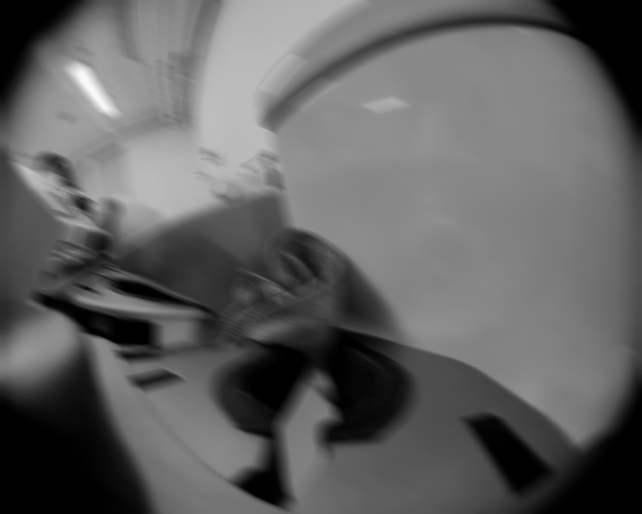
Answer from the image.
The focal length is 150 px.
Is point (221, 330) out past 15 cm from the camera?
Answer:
Yes.
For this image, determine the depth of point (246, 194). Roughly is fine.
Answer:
Roughly 28 cm.
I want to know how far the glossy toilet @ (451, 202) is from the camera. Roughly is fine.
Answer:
Roughly 3 cm.
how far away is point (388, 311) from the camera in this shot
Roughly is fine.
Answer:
Roughly 9 cm.
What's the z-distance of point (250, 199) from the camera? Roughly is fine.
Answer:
Roughly 19 cm.
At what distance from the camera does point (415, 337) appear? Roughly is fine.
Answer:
Roughly 7 cm.
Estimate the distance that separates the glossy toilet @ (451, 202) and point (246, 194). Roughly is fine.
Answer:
Roughly 32 cm.
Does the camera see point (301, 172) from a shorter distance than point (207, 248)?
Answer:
Yes.
